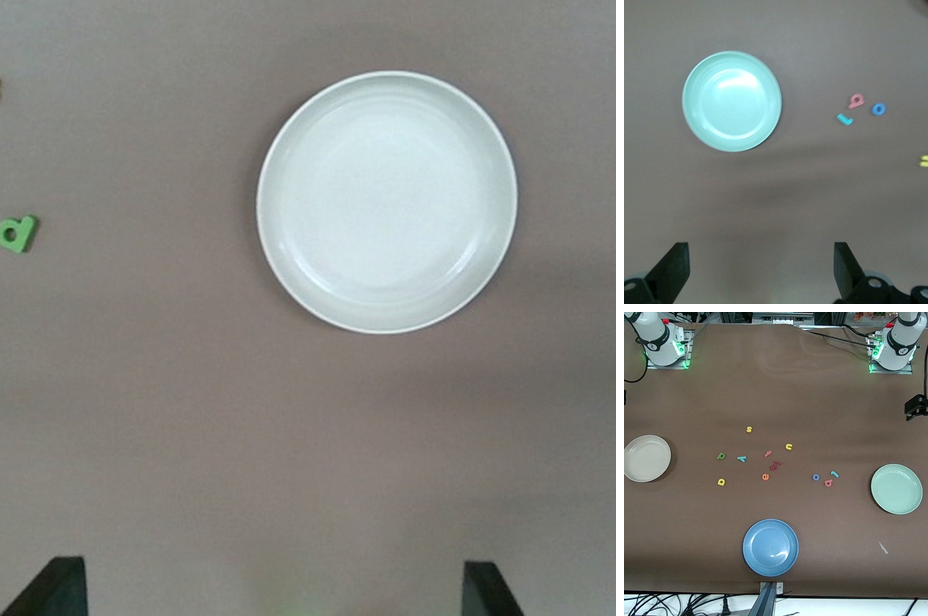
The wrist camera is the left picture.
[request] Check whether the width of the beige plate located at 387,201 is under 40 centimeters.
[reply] yep
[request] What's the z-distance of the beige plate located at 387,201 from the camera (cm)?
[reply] 50.5 centimeters
